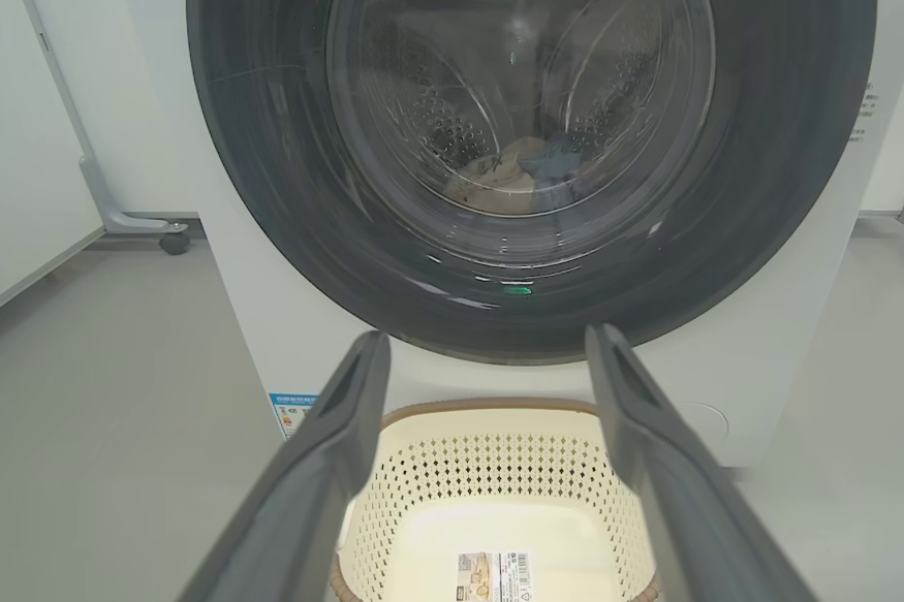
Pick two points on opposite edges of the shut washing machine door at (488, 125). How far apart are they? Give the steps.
Physical size ≈ 48.8 cm
Endpoints: (208, 125), (850, 125)
Size in pixels = 850 − 208 = 642 px
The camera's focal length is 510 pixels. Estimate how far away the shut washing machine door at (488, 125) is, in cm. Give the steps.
Depth = focal length × physical size / size in pixels = 510 × 48.8 / 642 = 38.8 cm
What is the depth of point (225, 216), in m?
0.478
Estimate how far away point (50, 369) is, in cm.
83.9
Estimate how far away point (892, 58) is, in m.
0.360
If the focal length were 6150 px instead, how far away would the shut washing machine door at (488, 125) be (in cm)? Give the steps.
Depth = focal length × physical size / size in pixels = 6150 × 48.8 / 642 = 467.5 cm
